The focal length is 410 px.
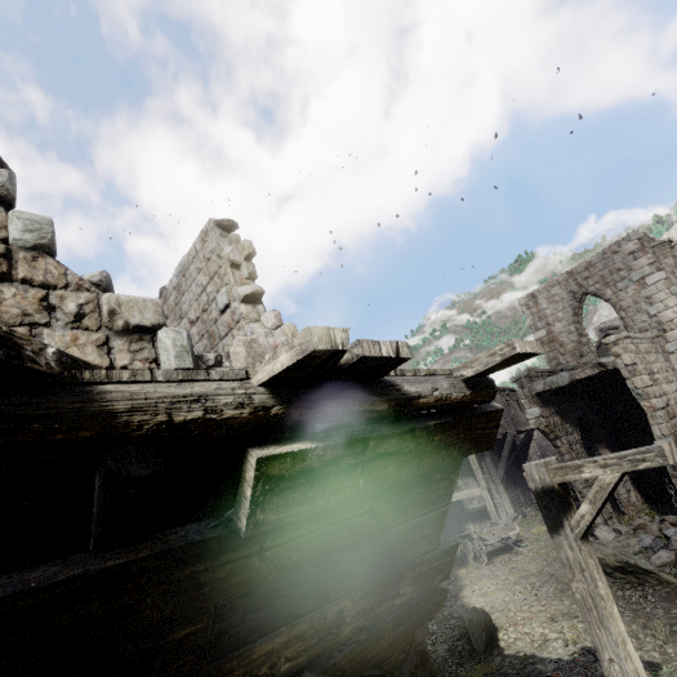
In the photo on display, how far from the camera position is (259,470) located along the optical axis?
2.09 metres

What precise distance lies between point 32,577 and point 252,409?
3.76 feet

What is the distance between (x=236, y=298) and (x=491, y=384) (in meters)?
4.82

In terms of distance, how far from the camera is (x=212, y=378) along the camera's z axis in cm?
205

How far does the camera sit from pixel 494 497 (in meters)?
25.4

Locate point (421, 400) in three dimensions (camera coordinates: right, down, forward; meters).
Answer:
(0.61, 0.47, 3.09)

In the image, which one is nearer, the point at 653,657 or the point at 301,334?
the point at 301,334

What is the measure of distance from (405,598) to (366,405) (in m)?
2.39

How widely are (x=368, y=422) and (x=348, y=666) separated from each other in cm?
212

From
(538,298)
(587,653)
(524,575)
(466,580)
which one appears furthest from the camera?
(538,298)

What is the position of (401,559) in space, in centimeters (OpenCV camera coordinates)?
(57, 201, 364)

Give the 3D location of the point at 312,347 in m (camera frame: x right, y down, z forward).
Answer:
(-0.12, 0.05, 1.85)

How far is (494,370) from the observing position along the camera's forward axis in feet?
11.9

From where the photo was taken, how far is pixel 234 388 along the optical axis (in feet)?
6.89

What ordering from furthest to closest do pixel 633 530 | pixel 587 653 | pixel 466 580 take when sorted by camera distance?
pixel 466 580 > pixel 633 530 > pixel 587 653

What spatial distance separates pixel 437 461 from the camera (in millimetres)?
3519

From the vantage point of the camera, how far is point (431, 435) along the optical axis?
3.29m

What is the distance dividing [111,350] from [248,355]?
4.67ft

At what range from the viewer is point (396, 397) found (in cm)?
289

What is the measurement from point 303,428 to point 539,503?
3.88 meters

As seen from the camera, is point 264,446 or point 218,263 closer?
point 264,446

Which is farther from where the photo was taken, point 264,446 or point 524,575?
point 524,575

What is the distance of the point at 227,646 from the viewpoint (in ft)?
8.09
